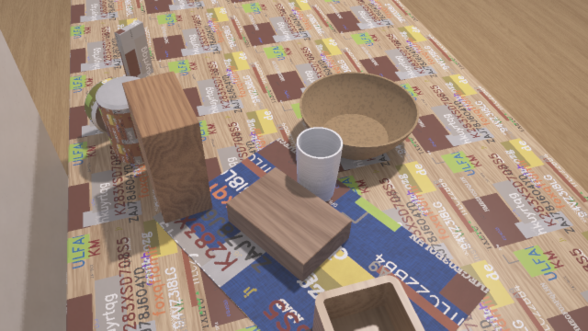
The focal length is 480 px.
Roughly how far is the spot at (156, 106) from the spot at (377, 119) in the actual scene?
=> roughly 37 cm
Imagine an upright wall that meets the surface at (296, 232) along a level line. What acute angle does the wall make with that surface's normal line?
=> roughly 0 deg
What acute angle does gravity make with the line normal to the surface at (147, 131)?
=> roughly 2 deg
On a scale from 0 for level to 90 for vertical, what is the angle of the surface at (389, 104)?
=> roughly 58 deg
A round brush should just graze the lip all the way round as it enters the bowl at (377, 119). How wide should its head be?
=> roughly 17 cm
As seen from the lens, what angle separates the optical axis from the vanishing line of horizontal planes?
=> roughly 45 deg
